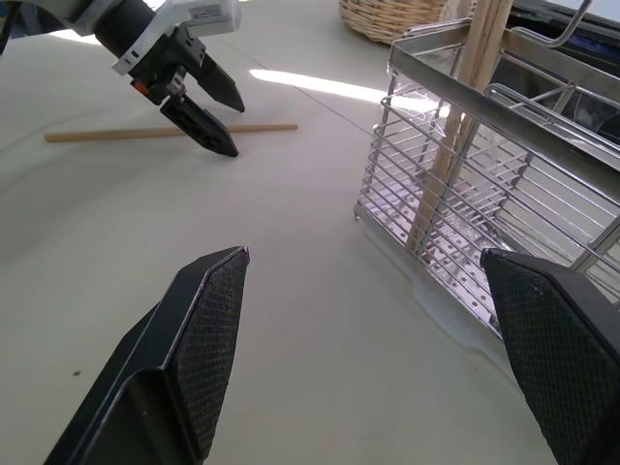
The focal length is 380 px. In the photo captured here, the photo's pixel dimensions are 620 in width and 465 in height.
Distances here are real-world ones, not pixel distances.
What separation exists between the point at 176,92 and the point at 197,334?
0.288 meters

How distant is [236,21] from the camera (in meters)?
0.291

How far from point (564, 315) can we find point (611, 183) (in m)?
0.106

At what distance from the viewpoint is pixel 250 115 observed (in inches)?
15.83

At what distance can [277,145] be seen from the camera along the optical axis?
0.369 metres

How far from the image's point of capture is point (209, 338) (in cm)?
7.1

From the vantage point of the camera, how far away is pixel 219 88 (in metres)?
0.374

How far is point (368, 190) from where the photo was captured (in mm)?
304

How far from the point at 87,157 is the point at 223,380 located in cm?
31.5

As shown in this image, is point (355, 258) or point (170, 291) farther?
point (355, 258)

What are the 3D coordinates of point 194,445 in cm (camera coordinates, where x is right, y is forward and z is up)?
(-1.9, 6.5, -3.7)

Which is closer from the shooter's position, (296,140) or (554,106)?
(554,106)

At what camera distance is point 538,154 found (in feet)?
0.520

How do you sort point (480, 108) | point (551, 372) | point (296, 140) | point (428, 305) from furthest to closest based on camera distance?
point (296, 140), point (428, 305), point (480, 108), point (551, 372)

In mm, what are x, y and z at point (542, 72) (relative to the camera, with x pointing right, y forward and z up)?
(139, 220, 94)

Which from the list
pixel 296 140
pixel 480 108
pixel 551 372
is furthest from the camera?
pixel 296 140

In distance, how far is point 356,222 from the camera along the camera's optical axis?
30.5 cm

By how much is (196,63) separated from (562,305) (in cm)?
31.8

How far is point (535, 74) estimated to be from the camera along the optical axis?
0.217 meters

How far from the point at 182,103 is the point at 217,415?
0.295m

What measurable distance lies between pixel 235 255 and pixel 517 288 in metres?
0.065

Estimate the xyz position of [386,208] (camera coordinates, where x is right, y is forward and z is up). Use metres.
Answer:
(0.065, 0.309, 0.019)

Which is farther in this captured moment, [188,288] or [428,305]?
[428,305]
